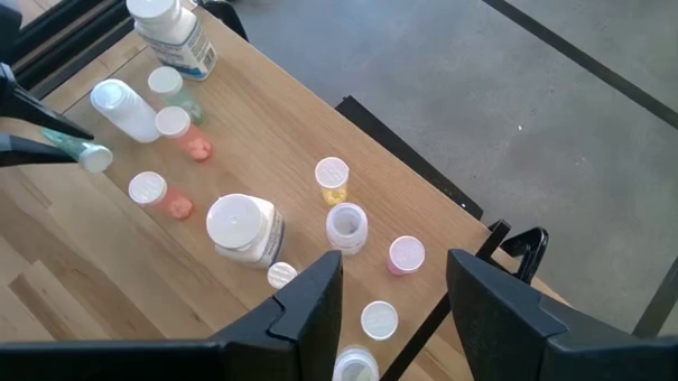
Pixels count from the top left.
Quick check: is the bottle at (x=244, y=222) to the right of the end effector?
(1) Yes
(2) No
(2)

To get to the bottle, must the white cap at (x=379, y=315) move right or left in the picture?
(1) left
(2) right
(1)

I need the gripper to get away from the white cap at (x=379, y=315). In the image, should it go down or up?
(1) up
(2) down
(1)

